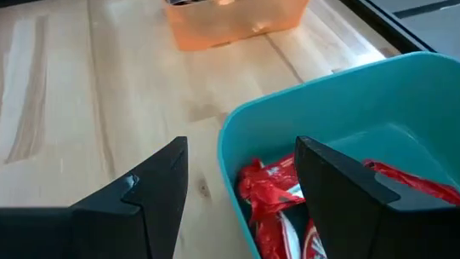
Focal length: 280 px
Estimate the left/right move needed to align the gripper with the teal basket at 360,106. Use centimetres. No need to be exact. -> Right by 11 cm
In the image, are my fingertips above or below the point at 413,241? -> Above
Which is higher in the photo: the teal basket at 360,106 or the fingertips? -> The teal basket at 360,106
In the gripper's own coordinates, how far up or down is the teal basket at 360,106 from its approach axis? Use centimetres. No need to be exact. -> Down by 3 cm
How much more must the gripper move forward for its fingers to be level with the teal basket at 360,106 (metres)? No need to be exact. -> 0.12 m
